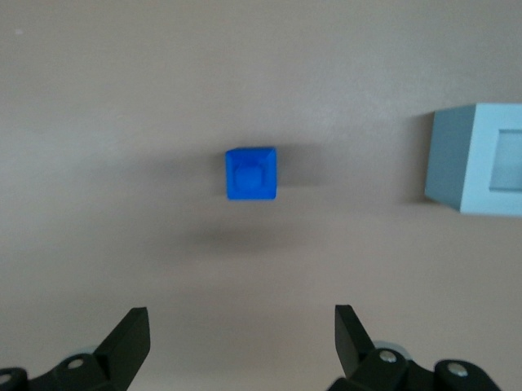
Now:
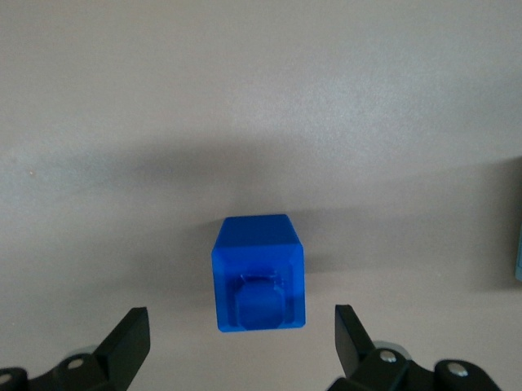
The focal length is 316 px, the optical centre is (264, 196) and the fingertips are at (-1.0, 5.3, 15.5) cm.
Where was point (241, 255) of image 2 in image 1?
[239, 153]
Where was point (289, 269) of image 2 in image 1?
[266, 162]
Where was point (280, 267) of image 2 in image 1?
[262, 161]
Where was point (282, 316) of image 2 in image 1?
[262, 188]
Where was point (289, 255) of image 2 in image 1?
[266, 155]
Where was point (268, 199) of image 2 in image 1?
[262, 133]
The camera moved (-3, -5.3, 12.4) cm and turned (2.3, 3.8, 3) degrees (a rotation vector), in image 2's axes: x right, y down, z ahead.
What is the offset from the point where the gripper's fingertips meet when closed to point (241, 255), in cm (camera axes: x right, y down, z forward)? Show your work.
In image 1: (239, 153)
Lens distortion: small
With the camera's turn undone = (239, 153) rotated by (-2.3, -3.8, -3) degrees = (216, 167)
Disparity in y = 167 - 255 = -88 px
Pixels from centre = 167 - 196 = -29 px
Depth = (focal length * move down - pixels from centre * move ahead) / disparity = (316 * (-5.3) - (-29) * 12.4) / (-88) = (-1674.8 - (-359.6)) / (-88) = -1315.2 / (-88) = 14.9 cm
Right of the camera = (x - centre x) * depth / focal length = (241 - 264) * 14.9 / 316 = -1.1 cm
Down from the camera = (y - centre y) * depth / focal length = (255 - 196) * 14.9 / 316 = 2.8 cm
Offset = (right, down, depth) - fingertips = (-1.1, 2.8, 14.9) - (-1.0, 5.3, 15.5) = (-0.1, -2.5, -0.6) cm
Between the fingers? no
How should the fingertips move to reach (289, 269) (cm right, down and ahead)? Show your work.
In image 1: (266, 162)
Lens distortion: small
With the camera's turn undone = (266, 162) rotated by (-2.3, -3.8, -3) degrees = (244, 175)
Disparity in y = 175 - 269 = -94 px
Pixels from centre = 175 - 196 = -21 px
Depth = (focal length * move down - pixels from centre * move ahead) / disparity = (316 * (-5.3) - (-21) * 12.4) / (-94) = (-1674.8 - (-260.4)) / (-94) = -1414.4 / (-94) = 15.0 cm
Right of the camera = (x - centre x) * depth / focal length = (289 - 264) * 15.0 / 316 = 1.2 cm
Down from the camera = (y - centre y) * depth / focal length = (269 - 196) * 15.0 / 316 = 3.5 cm
Offset = (right, down, depth) - fingertips = (1.2, 3.5, 15.0) - (-1.0, 5.3, 15.5) = (2.2, -1.8, -0.5) cm
Between the fingers? no
